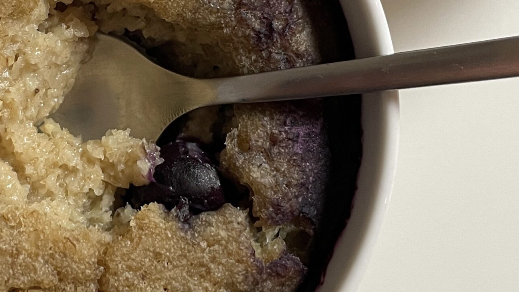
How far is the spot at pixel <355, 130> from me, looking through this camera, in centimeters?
About 21.4 cm.
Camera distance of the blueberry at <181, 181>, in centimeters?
20.9 cm.
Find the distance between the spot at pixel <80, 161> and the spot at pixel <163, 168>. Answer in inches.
approx 0.5 in
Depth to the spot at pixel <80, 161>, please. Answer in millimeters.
210 mm, roughly.
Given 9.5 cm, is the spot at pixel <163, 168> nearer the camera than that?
no
